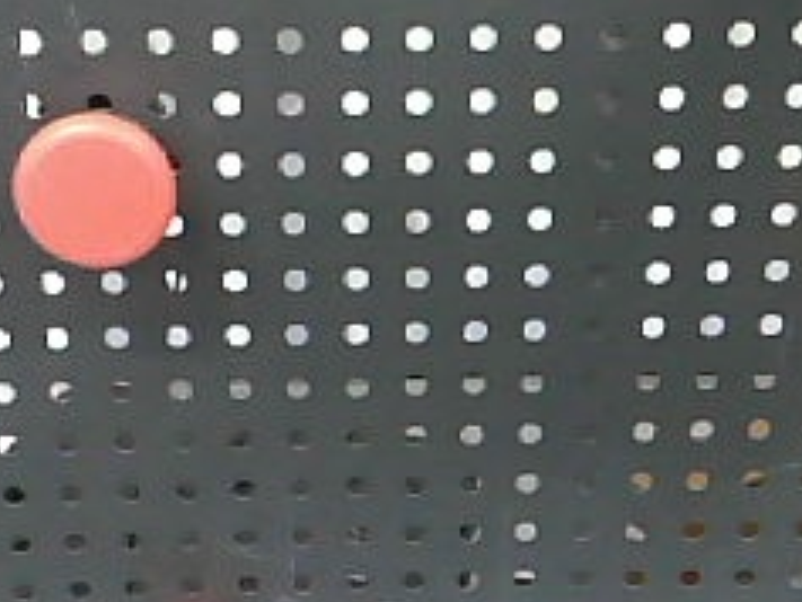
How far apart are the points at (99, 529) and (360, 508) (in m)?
0.073
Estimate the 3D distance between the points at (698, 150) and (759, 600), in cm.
13.6
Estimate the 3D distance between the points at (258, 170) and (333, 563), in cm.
11.8
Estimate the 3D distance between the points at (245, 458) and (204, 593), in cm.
4.5
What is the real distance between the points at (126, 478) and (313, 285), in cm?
7.6
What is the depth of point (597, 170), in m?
0.422
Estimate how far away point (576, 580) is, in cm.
47.7
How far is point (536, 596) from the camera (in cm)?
47.9
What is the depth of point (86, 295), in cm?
43.3
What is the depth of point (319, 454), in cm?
45.7
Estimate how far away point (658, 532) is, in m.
0.469
